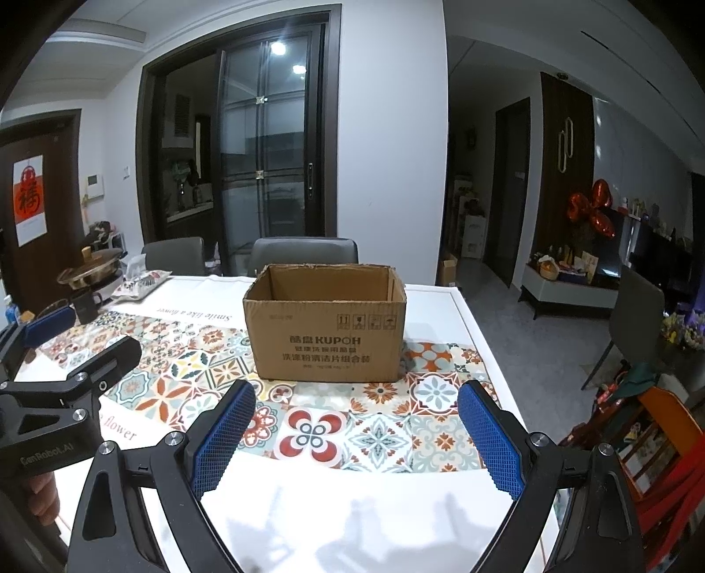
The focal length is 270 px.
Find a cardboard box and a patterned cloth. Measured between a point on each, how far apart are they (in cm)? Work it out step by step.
Cardboard box: at (319, 323), depth ≈ 37.6 cm
Patterned cloth: at (405, 424), depth ≈ 35.9 cm
Difference across the image ≈ 19.0 cm
Depth difference = 37.6 − 35.9 = 1.7 cm
Straight-line distance = √(difference across the image² + depth difference²) = √(19.0² + 1.7²) = 19.1 cm
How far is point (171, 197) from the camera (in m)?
2.367
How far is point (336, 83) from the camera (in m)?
1.119
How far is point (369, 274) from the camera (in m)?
0.498
